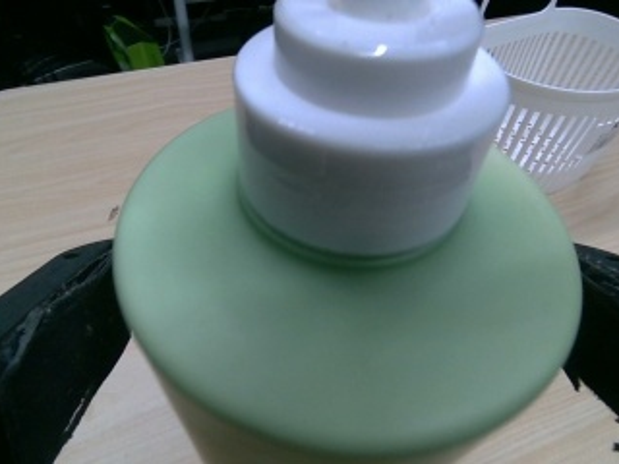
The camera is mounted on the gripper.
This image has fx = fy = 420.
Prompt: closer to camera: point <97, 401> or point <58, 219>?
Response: point <97, 401>

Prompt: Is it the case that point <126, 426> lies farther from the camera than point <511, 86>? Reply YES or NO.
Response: NO

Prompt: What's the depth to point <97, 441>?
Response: around 21.3 centimeters

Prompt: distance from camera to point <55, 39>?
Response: around 155.0 centimeters

